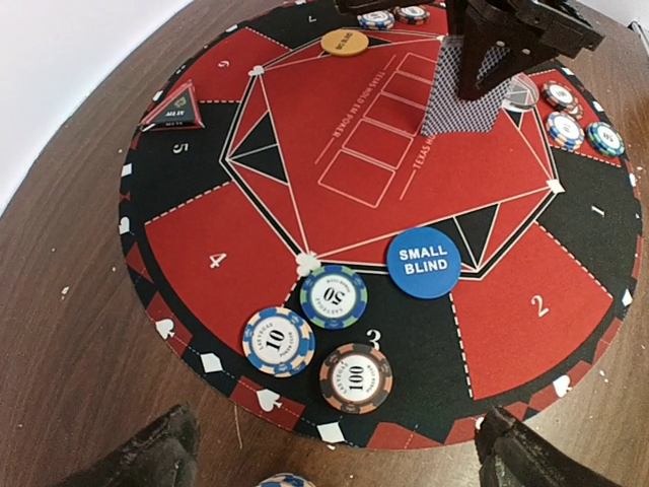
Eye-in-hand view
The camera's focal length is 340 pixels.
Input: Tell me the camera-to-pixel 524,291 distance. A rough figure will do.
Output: 0.20 meters
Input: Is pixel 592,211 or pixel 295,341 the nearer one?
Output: pixel 295,341
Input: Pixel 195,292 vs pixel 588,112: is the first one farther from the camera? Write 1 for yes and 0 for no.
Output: 0
